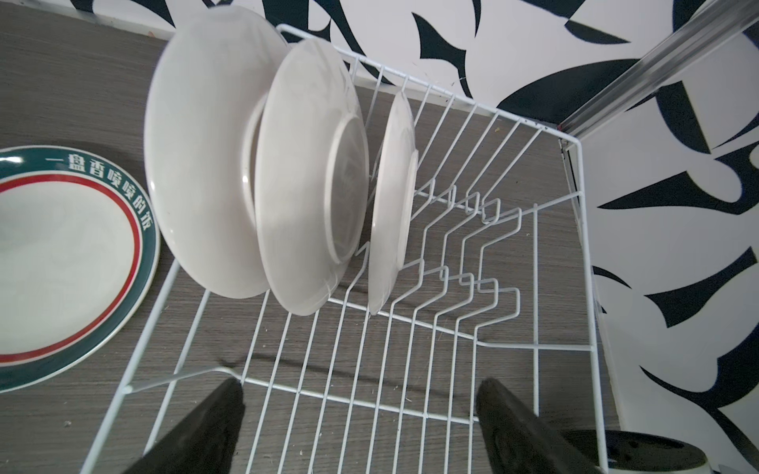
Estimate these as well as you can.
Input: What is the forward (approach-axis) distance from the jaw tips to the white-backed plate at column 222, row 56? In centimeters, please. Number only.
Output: 11.4
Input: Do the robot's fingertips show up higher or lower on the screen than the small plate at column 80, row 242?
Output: lower
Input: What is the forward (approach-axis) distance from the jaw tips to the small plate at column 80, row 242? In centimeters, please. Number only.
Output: 16.1
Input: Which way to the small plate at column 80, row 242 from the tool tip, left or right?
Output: left
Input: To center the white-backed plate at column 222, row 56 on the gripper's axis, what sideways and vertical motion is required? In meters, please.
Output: left: 0.086, up: 0.107
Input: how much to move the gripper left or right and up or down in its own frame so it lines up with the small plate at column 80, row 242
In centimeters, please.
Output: left: 27.9, down: 2.8
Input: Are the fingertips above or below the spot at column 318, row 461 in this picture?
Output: above
